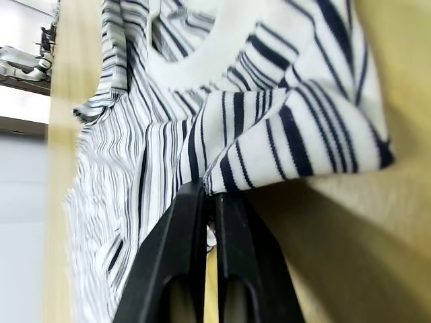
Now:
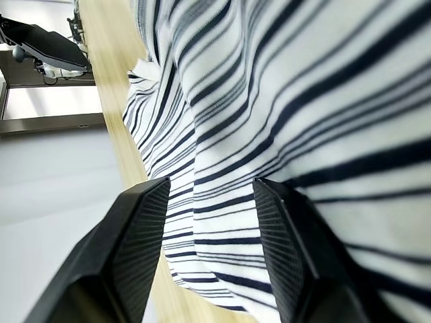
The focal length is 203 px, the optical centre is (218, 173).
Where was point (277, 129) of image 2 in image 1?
moved
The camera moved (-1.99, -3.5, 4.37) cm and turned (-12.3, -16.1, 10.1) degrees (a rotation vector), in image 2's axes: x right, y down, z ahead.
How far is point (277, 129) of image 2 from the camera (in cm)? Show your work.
Match in image 1: it moved, so can't triangulate
Depth by eye ~ 8.3 cm
